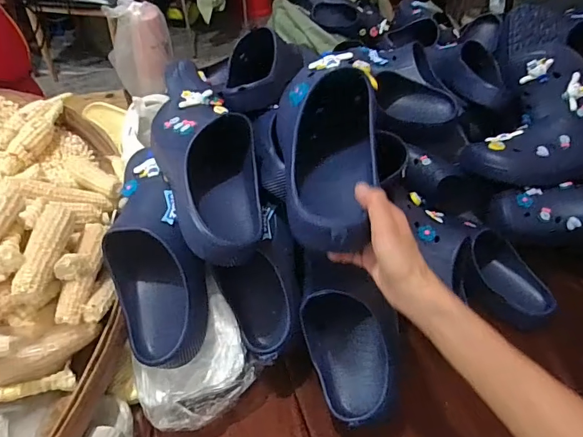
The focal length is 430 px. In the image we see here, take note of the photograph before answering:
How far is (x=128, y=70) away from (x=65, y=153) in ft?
0.738

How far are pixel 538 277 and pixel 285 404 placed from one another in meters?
0.446

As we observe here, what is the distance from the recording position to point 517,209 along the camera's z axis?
709 millimetres

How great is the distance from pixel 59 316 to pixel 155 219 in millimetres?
156

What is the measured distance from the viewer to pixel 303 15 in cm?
166.7

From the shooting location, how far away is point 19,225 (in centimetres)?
51.9

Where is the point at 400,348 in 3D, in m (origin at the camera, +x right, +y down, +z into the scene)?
(0.150, 0.179, 0.596)

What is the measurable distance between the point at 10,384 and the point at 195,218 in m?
0.285

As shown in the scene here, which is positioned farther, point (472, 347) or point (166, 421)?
point (166, 421)

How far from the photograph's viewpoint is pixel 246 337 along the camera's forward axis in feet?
1.848

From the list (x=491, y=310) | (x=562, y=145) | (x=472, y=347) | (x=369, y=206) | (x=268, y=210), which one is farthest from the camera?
(x=562, y=145)

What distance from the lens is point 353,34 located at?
160.4 cm

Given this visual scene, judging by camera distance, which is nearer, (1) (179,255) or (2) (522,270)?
(1) (179,255)

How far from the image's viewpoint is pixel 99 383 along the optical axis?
0.488 metres

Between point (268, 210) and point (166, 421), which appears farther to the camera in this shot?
point (268, 210)

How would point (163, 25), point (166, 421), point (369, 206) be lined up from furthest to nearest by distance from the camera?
1. point (163, 25)
2. point (166, 421)
3. point (369, 206)

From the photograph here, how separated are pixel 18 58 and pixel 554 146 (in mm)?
1216

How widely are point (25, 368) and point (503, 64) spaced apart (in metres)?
1.012

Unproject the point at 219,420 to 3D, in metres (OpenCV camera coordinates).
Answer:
(-0.093, 0.260, 0.554)

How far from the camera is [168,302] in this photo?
22.20 inches

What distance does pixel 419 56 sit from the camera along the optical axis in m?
0.968

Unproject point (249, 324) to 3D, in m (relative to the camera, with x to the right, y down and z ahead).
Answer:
(-0.056, 0.140, 0.575)

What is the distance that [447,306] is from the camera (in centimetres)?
36.8
